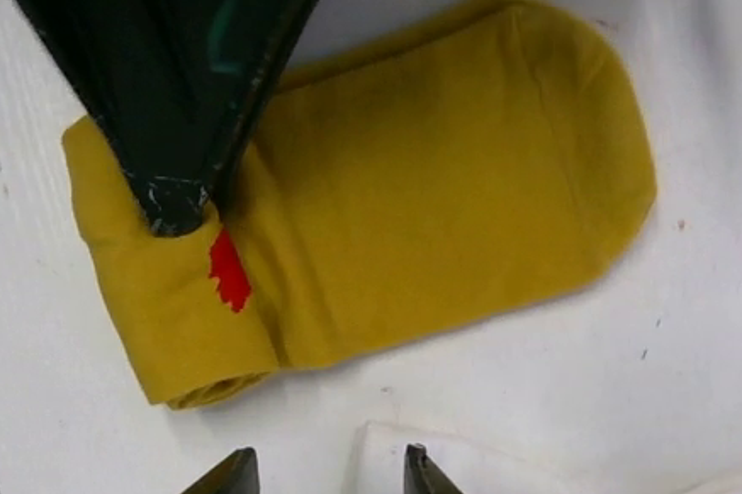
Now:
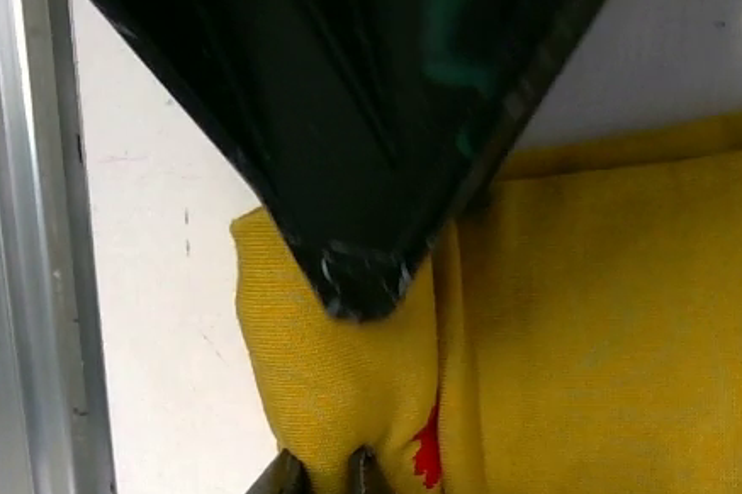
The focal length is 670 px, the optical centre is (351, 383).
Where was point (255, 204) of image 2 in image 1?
[59, 138]
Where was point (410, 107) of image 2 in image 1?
moved
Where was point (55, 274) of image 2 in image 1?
out of view
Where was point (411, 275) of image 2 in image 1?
moved
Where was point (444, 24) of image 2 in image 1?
moved
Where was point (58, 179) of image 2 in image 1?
out of view
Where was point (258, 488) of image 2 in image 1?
on the gripper
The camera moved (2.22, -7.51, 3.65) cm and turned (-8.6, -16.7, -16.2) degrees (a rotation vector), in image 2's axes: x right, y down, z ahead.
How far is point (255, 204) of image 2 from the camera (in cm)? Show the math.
Match in image 1: (59, 138)
Lens distortion: small
Corrected for the turn = (59, 138) rotated by (8.6, 16.7, 16.2) degrees = (348, -9)
Disparity in y = -9 - 204 = -213 px
Pixels from centre = -9 - 383 = -392 px
Depth = (focal length * move down - pixels from centre * move ahead) / disparity = (670 * (-7.51) - (-392) * 3.65) / (-213) = (-5031.7 - (-1430.8)) / (-213) = -3600.9 / (-213) = 16.9 cm
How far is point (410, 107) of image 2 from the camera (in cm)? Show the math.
Match in image 1: it moved, so can't triangulate
Depth by eye: about 8.0 cm
